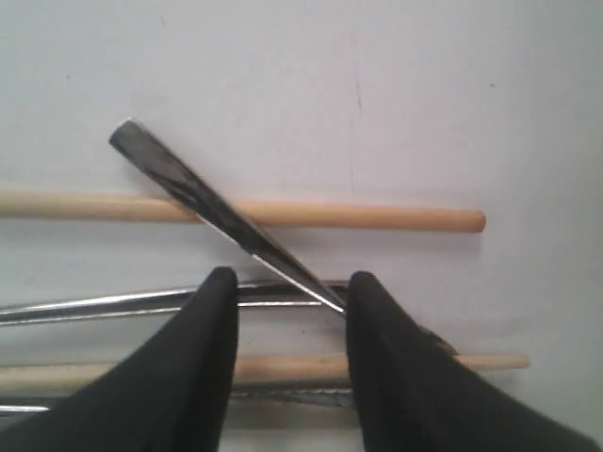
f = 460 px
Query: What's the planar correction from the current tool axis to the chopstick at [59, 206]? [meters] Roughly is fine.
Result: Left by 0.07m; up by 0.03m.
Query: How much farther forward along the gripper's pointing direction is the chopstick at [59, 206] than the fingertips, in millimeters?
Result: Around 24mm.
